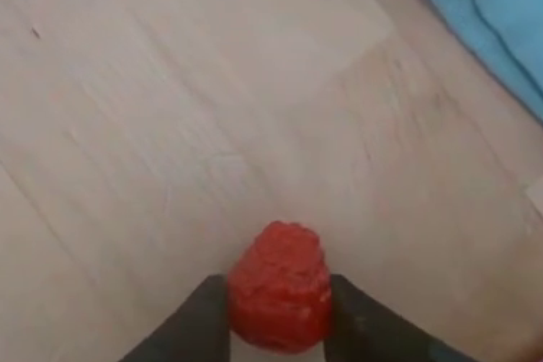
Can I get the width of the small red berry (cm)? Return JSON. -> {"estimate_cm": 1.9}
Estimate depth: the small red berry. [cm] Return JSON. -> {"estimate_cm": 8.6}
